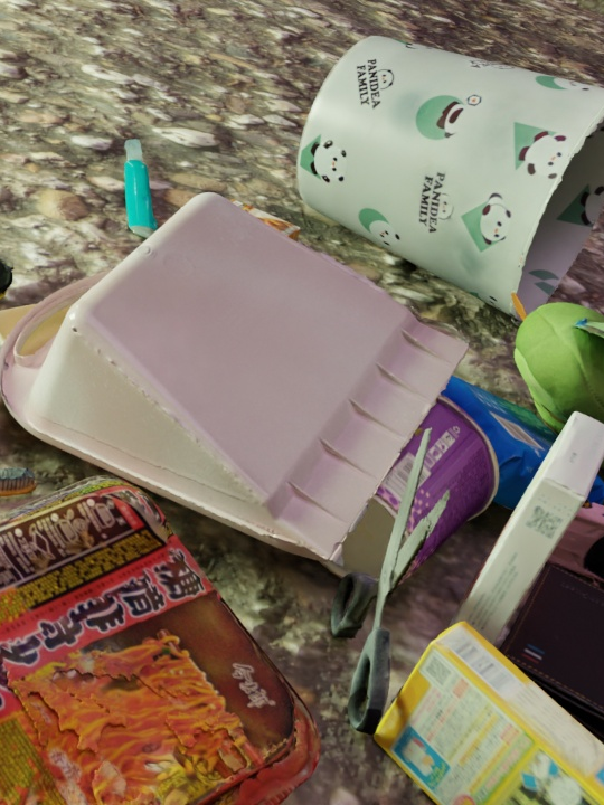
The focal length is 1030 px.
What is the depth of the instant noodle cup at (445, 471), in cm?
66.1
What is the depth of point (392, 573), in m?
0.55
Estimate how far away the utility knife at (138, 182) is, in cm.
102.5
